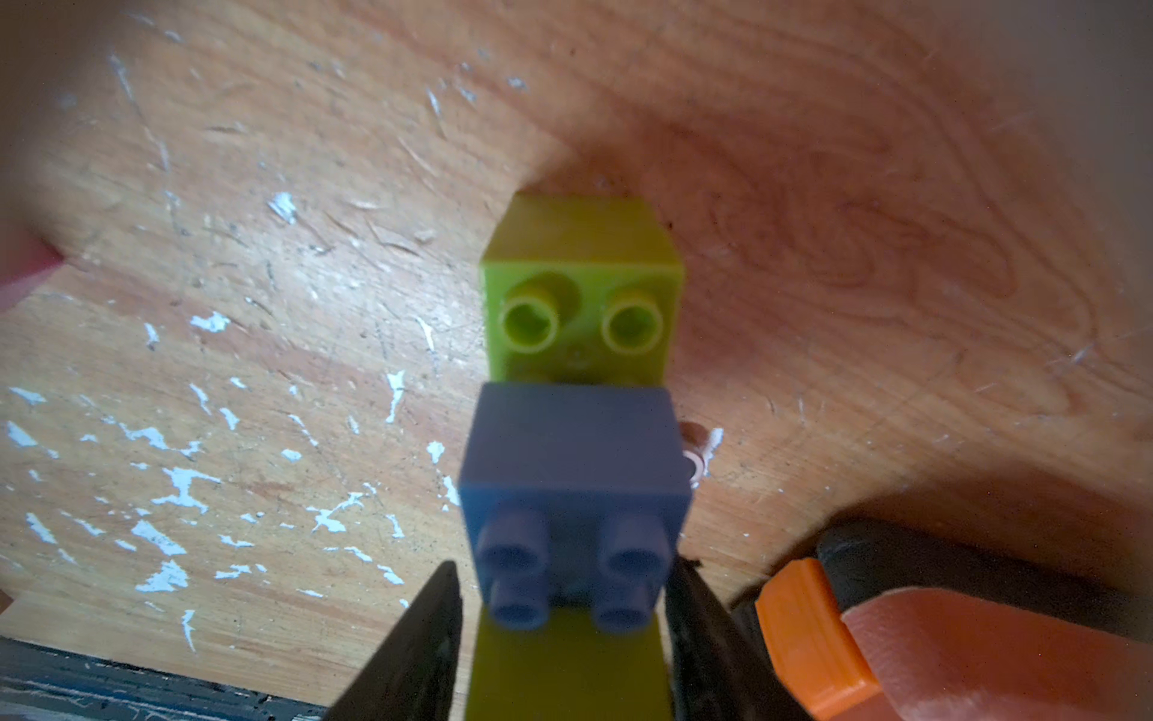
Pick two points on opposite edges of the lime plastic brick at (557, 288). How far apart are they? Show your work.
Actual size ≈ 3.1 cm
Endpoints: (484, 286), (680, 293)
Apparent size = √((680 − 484)² + (293 − 286)²) = 196 px
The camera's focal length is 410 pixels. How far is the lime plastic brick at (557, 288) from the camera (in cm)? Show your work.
Distance from the camera = focal length × actual size / apparent size = 410 × 3.1 / 196 = 6.5 cm
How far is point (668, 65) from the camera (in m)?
0.08
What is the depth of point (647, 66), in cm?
8.0
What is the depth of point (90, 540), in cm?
17.3
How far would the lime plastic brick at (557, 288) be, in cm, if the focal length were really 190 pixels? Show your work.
Distance from the camera = focal length × actual size / apparent size = 190 × 3.1 / 196 = 3.0 cm
